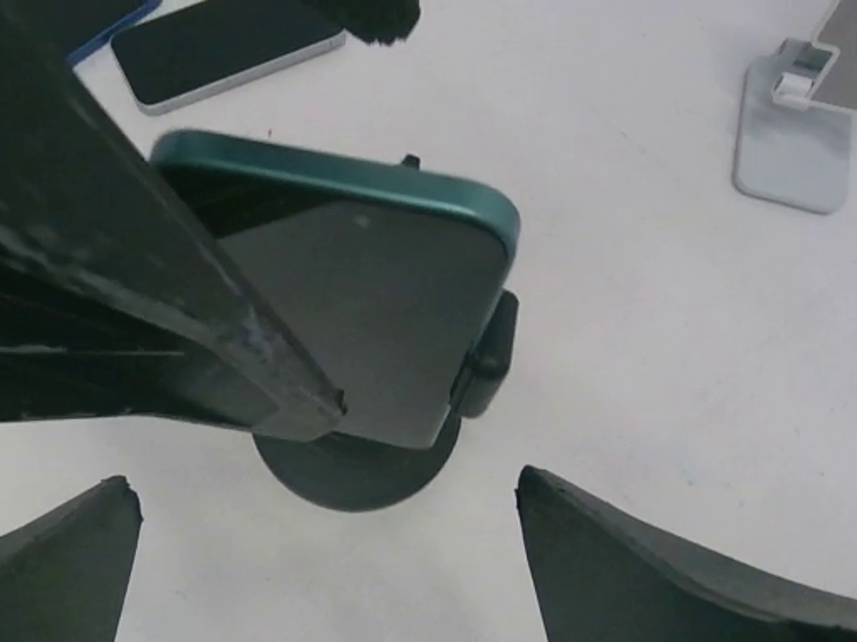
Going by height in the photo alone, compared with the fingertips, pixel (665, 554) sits lower.
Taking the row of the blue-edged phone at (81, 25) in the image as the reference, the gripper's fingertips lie below it.
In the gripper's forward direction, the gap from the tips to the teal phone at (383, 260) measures 23 mm.
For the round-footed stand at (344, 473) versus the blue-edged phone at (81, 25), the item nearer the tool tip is the round-footed stand.
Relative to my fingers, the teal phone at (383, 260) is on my right.
